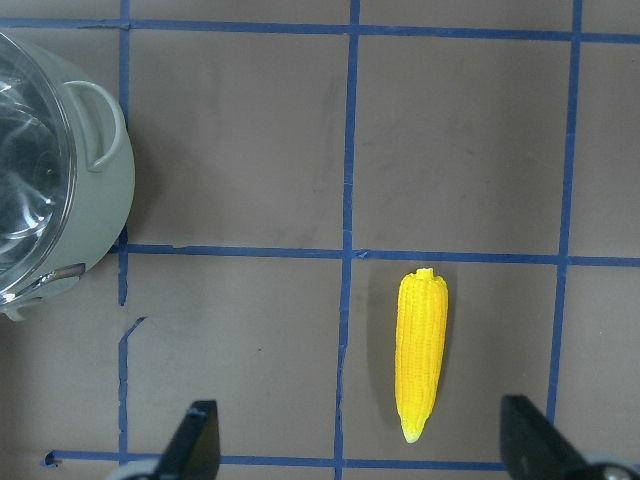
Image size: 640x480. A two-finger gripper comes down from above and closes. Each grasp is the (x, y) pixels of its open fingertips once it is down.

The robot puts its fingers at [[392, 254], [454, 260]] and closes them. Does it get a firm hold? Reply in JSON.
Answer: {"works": false, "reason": "slips"}

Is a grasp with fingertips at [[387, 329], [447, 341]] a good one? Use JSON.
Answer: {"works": true}

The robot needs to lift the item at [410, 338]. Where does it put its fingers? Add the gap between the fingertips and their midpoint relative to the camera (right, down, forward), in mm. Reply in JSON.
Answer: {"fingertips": [[384, 353], [448, 355]], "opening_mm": 69, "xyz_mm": [102, 122, 499]}

